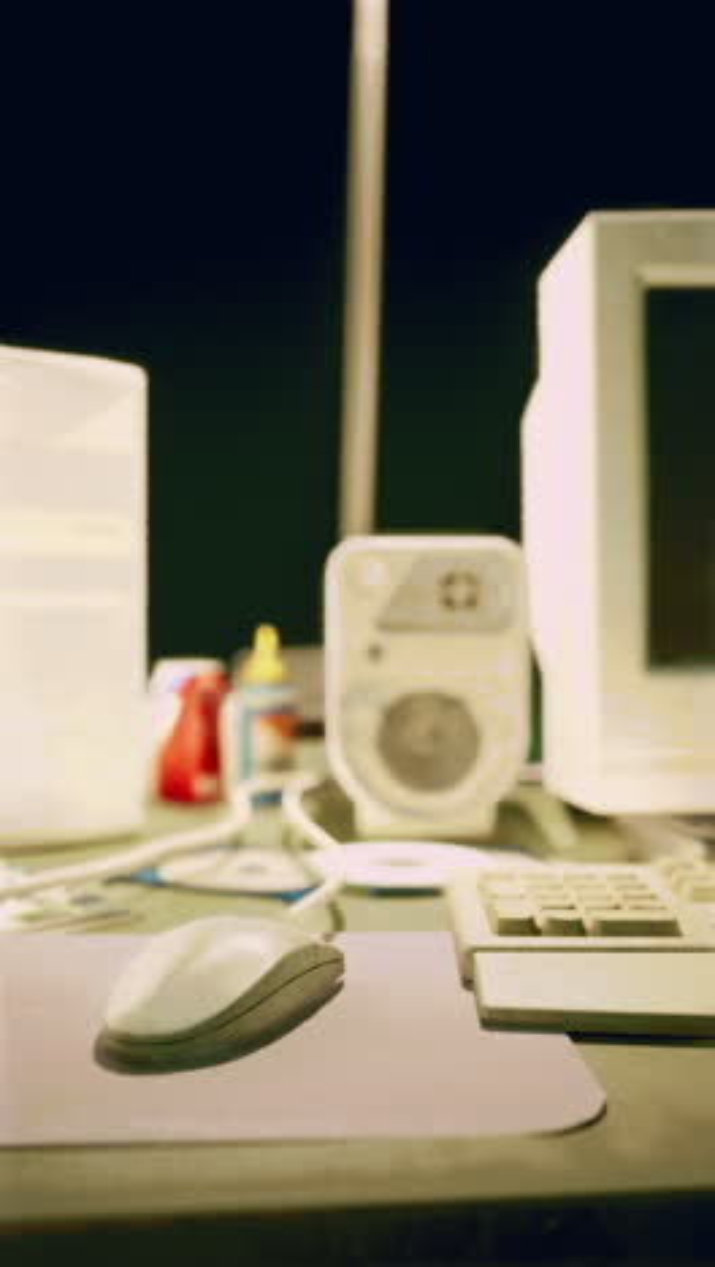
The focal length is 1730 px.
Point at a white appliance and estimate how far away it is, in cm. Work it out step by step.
Location: (426, 680)
Endpoints: (423, 537), (429, 835)
Apparent span = √((429 - 423)² + (835 - 537)²) = 298 px
Physical span ≈ 18.1 cm
Depth = focal length × physical span / apparent span = 1730 × 18.1 / 298 = 105.1 cm
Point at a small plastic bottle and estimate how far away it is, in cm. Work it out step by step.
Location: (261, 716)
Endpoints: (258, 802), (266, 626)
Apparent span = √((266 - 258)² + (802 - 626)²) = 176 px
Physical span ≈ 11.7 cm
Depth = focal length × physical span / apparent span = 1730 × 11.7 / 176 = 115.0 cm
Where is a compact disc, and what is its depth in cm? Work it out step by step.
Location: (404, 862)
Endpoints: (312, 864), (526, 859)
Apparent span = √((526 - 312)² + (864 - 859)²) = 214 px
Physical span ≈ 11.9 cm
Depth = focal length × physical span / apparent span = 1730 × 11.9 / 214 = 96.2 cm
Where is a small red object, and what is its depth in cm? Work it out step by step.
Location: (193, 743)
Endpoints: (182, 799), (207, 672)
Apparent span = √((207 - 182)² + (799 - 672)²) = 129 px
Physical span ≈ 8.9 cm
Depth = focal length × physical span / apparent span = 1730 × 8.9 / 129 = 119.4 cm
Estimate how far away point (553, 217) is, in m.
1.368
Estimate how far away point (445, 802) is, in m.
1.041
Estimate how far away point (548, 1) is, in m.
1.347
